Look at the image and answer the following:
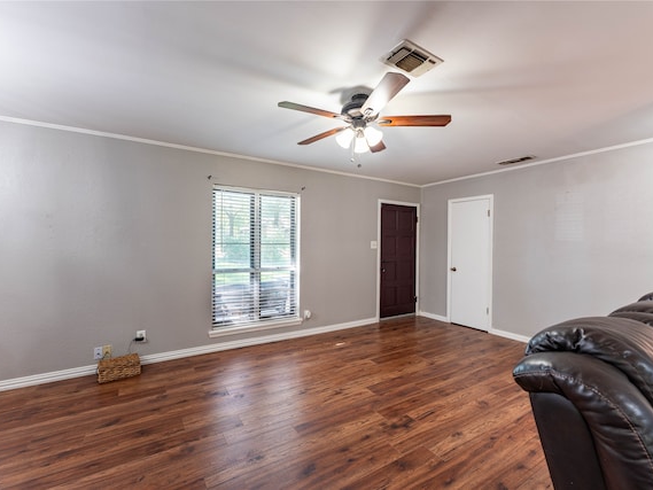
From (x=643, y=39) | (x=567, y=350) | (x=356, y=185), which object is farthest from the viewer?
(x=356, y=185)

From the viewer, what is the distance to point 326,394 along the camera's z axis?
2.60m

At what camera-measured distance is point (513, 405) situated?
8.17 feet

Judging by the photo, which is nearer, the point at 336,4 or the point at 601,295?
the point at 336,4

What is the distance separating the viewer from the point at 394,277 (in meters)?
5.24

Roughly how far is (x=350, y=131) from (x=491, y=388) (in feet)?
8.67

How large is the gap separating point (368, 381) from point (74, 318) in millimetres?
2952

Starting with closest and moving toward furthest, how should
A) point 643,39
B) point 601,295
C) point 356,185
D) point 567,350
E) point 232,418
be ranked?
point 567,350 → point 643,39 → point 232,418 → point 601,295 → point 356,185

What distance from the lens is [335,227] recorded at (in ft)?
14.8

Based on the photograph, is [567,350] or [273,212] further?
[273,212]

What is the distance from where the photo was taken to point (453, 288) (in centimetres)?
499

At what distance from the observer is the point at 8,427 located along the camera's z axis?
2.03 meters

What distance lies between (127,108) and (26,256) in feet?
5.53

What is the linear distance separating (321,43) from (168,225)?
8.46ft

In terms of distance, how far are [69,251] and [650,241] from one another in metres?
5.91

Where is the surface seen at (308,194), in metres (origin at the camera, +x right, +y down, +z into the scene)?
(-0.27, -0.73, 4.23)

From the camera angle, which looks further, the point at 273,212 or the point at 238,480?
the point at 273,212

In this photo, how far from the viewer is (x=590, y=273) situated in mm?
3572

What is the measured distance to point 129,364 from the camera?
2.83m

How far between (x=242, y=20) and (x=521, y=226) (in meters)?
4.23

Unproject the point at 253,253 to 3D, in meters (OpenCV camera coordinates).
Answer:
(-0.96, 0.10, 3.79)

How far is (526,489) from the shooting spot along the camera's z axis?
1.64m

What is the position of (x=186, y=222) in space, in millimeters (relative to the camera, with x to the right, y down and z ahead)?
(-1643, -269, 3365)
